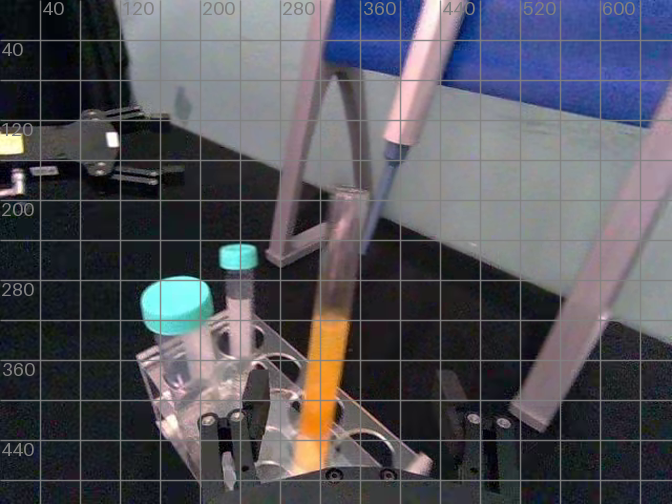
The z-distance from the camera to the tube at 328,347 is 21.1 centimeters.
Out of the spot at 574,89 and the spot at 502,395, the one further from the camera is the spot at 502,395.
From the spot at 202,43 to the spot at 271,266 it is 45.8 centimeters.
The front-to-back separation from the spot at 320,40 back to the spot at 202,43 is 32.5 centimeters.
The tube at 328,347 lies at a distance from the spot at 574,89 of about 20.8 centimeters.
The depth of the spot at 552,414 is 28.7 centimeters.
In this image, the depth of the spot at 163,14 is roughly 72.7 centimeters.
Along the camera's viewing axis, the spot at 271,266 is 44.6 centimeters out.
